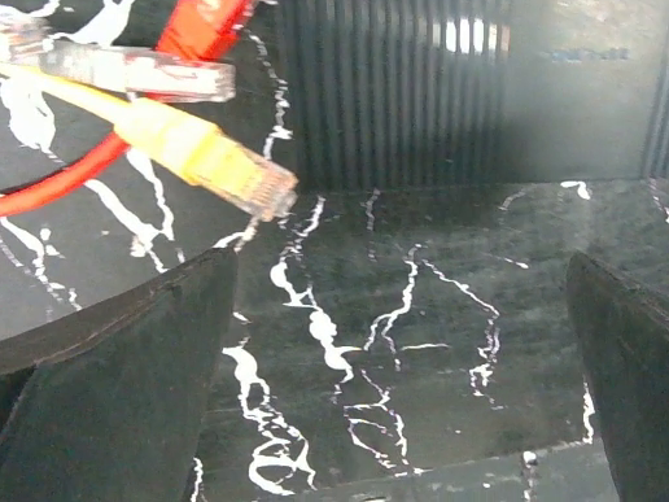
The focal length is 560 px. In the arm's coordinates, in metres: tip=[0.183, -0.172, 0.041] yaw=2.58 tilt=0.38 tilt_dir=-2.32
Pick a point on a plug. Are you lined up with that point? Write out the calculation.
Plug: at (239, 166)
Going straight down, the gripper lands at: (392, 206)
Gap right in the picture ≈ -0.034 m
Gap up in the picture ≈ 0.035 m
Picture right, in the arm's axes = (cos(yaw), sin(yaw)) = (cos(2.58), sin(2.58)) = (-0.846, 0.533)
Picture up, in the arm's axes = (-sin(yaw), cos(yaw)) = (-0.533, -0.846)
Move = gap right * picture right + gap up * picture up = -0.034 * (-0.846, 0.533) + 0.035 * (-0.533, -0.846) = (0.010, -0.048) m
Goal = tip + move = (0.183, -0.172) + (0.010, -0.048) = (0.193, -0.220) m
Length of the move = sqrt(0.010^2 + (-0.048)^2) = 0.049 m
Lined up (within 0.02 m)? 0.049 >= 0.02, so no
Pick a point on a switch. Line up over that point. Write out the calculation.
Switch: at (594, 35)
Going straight down, the gripper lands at: (392, 206)
Gap right in the picture ≈ 0.057 m
Gap up in the picture ≈ 0.052 m
Picture right, in the arm's axes = (cos(yaw), sin(yaw)) = (cos(2.58), sin(2.58)) = (-0.846, 0.533)
Picture up, in the arm's axes = (-sin(yaw), cos(yaw)) = (-0.533, -0.846)
Move = gap right * picture right + gap up * picture up = 0.057 * (-0.846, 0.533) + 0.052 * (-0.533, -0.846) = (-0.076, -0.014) m
Goal = tip + move = (0.183, -0.172) + (-0.076, -0.014) = (0.107, -0.186) m
Length of the move = sqrt((-0.076)^2 + (-0.014)^2) = 0.077 m
Lined up before the move (within 0.02 m)? 0.077 >= 0.02, so no
